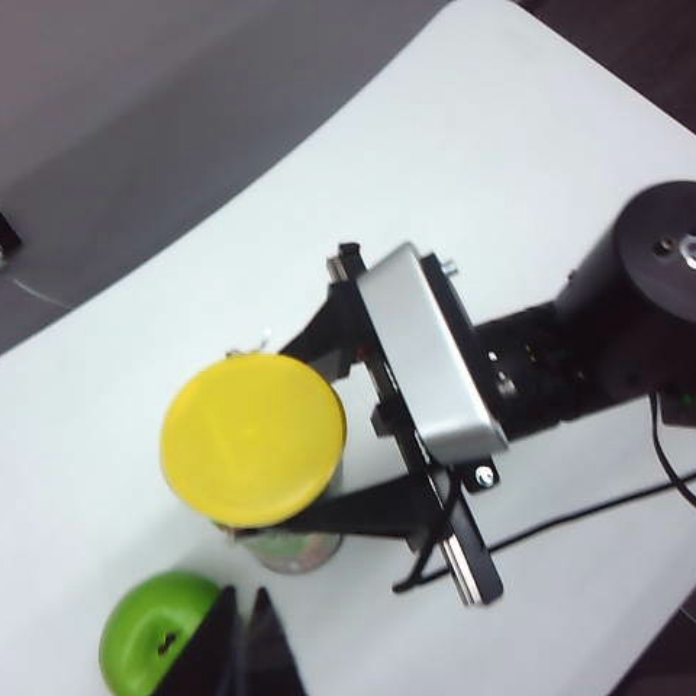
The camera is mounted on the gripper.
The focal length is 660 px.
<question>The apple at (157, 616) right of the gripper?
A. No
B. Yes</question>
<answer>A</answer>
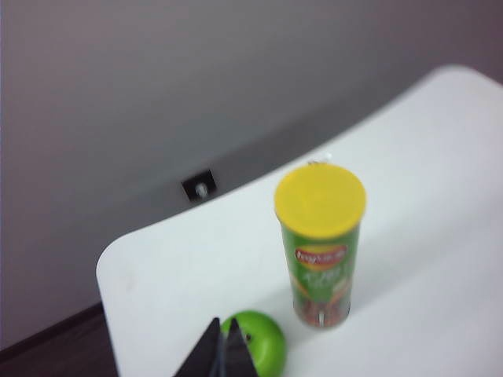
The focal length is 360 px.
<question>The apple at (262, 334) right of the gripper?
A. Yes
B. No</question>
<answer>A</answer>
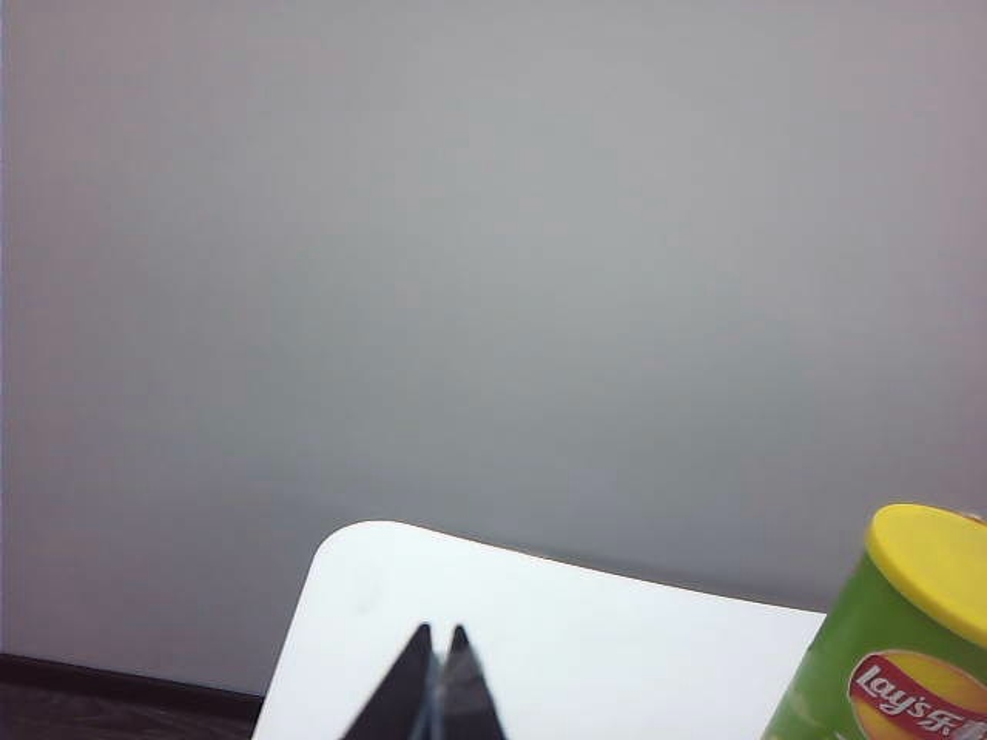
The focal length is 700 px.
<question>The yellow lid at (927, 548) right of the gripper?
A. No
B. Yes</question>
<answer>B</answer>
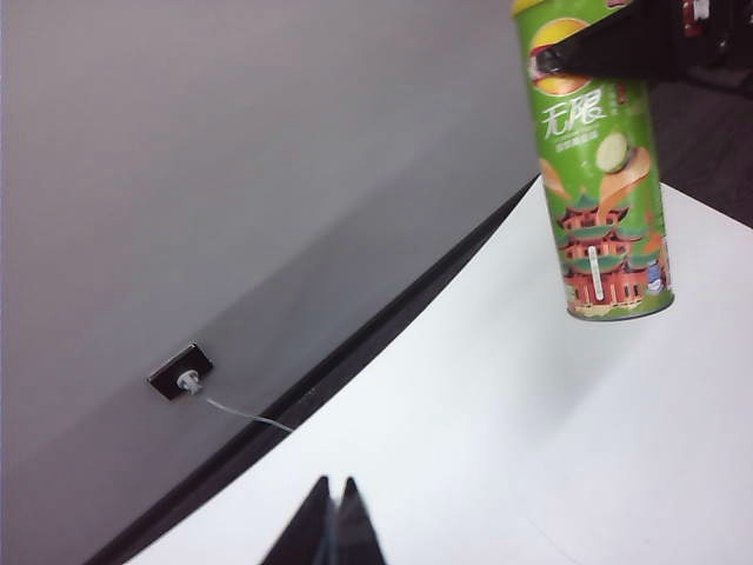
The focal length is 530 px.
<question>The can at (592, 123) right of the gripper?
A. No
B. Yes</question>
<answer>B</answer>
